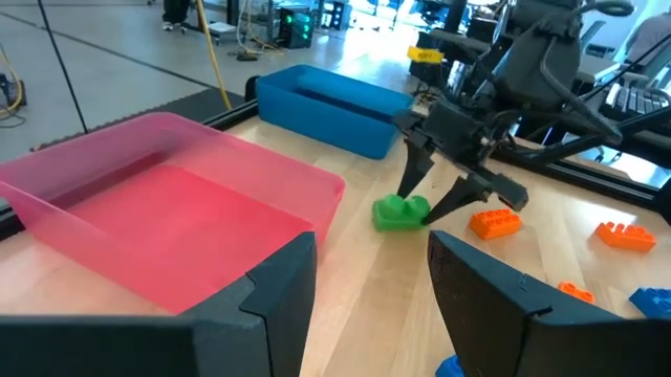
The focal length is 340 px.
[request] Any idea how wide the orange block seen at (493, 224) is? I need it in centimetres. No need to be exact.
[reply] 3
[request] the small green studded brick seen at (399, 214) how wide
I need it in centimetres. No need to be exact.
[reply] 4
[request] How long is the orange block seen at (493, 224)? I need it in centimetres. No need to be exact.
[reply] 7
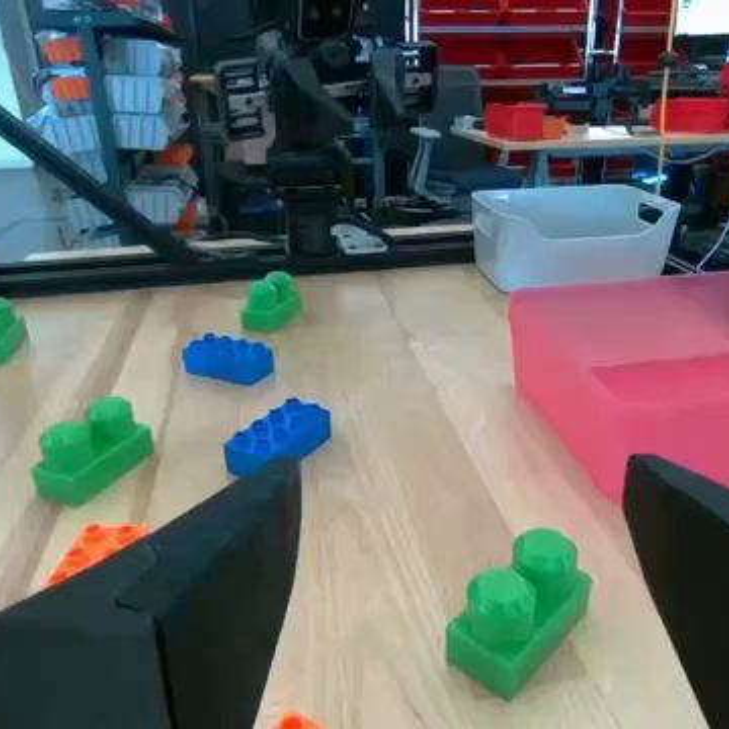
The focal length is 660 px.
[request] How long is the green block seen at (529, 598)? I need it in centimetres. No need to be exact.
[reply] 6
